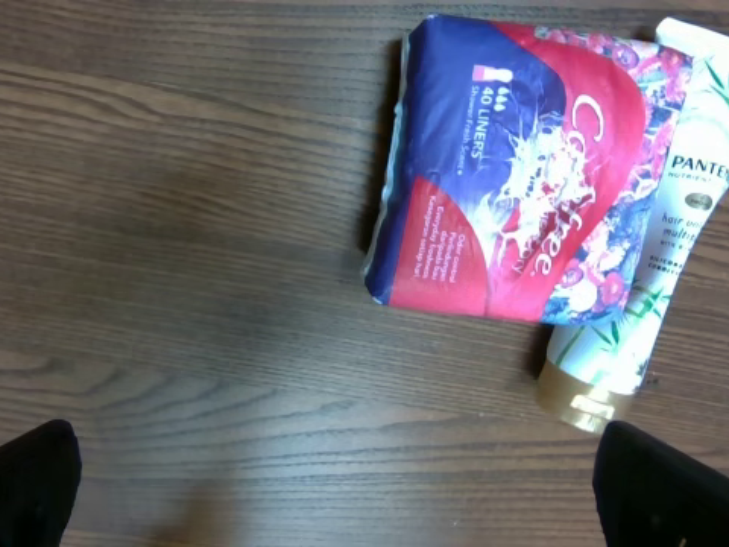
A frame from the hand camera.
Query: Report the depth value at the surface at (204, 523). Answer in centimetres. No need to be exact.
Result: The surface at (204, 523) sits about 32 cm away.
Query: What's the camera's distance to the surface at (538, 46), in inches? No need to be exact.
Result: Somewhere near 8 in.
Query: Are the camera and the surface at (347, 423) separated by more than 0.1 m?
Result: Yes
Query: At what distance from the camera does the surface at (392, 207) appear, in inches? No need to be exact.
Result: Looks like 9 in.
